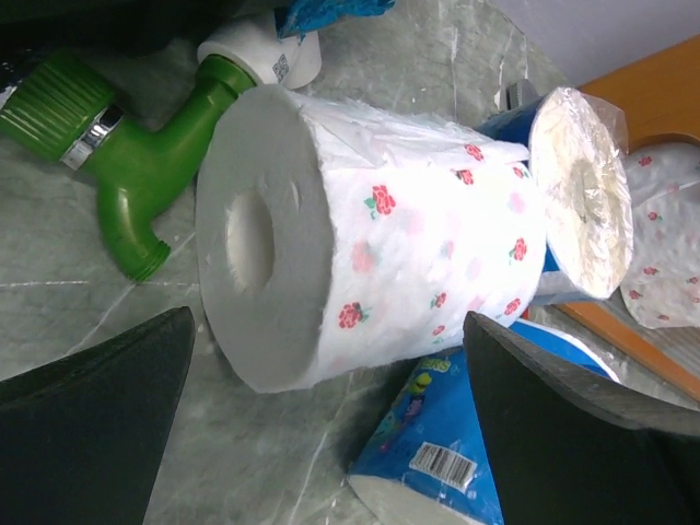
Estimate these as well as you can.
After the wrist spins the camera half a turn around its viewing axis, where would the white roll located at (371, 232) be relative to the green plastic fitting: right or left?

Left.

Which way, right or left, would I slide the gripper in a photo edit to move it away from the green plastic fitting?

Right.

